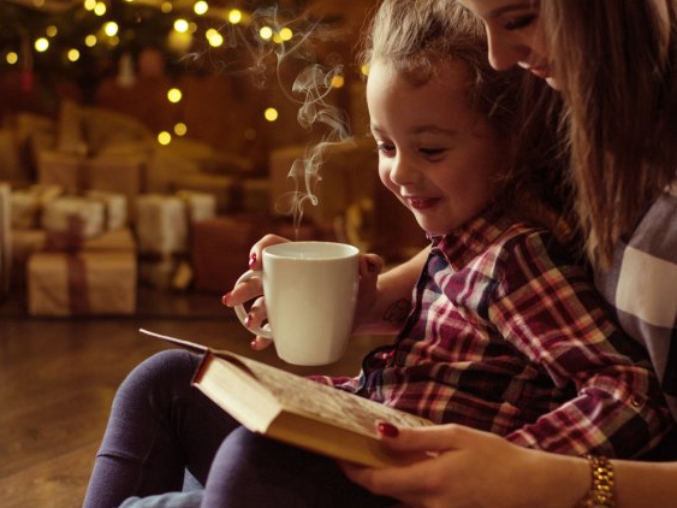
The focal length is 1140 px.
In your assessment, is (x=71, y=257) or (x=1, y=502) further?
(x=71, y=257)

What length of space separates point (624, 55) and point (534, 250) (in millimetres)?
217

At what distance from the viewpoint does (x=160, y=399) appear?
1.10 metres

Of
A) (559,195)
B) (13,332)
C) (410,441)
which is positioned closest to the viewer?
(410,441)

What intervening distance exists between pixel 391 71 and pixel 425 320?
0.78 ft

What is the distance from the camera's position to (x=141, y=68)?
3410 mm

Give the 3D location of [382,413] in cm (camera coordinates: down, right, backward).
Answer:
(12, 3, -90)

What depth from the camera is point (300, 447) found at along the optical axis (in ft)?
2.83

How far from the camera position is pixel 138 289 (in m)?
2.85

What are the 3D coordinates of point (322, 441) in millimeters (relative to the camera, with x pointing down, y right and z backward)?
(129, -11, -794)

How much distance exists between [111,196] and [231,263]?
351 mm

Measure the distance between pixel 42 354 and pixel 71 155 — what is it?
80 centimetres

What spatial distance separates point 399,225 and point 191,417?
223cm

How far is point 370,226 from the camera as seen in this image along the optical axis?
10.2 ft

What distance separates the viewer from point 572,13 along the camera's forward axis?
0.82 metres

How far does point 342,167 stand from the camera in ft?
9.87

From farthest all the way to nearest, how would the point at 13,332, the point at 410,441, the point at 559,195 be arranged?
the point at 13,332, the point at 559,195, the point at 410,441

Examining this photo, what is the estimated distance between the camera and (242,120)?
3666mm

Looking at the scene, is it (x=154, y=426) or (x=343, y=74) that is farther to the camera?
(x=343, y=74)

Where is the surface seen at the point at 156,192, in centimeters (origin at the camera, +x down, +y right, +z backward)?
(-16, -48, -299)

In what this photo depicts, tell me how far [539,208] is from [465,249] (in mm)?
86

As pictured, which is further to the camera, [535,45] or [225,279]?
[225,279]

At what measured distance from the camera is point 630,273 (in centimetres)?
89
